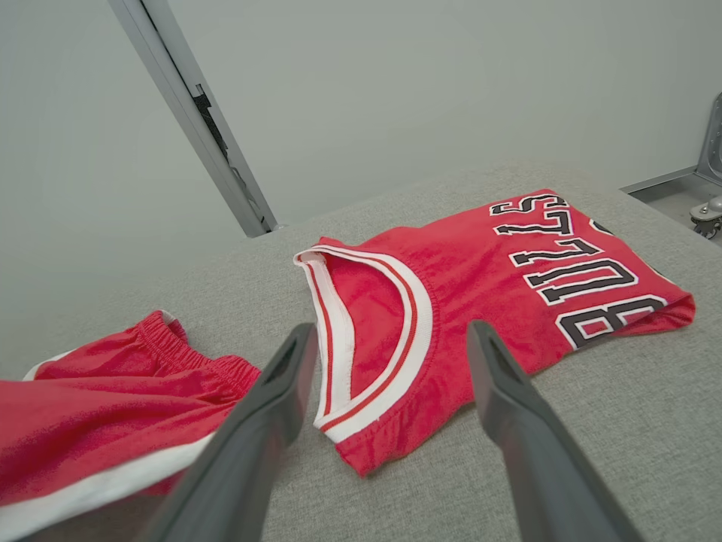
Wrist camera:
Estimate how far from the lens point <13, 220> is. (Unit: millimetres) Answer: The camera is 662 mm from point <13, 220>.
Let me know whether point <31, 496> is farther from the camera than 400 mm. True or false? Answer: false
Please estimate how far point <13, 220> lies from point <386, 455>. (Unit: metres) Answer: Looks like 0.800 m.
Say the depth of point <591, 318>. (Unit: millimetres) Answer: About 197 mm.
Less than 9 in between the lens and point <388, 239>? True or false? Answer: false
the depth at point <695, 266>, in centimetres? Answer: Maybe 24.1 cm.
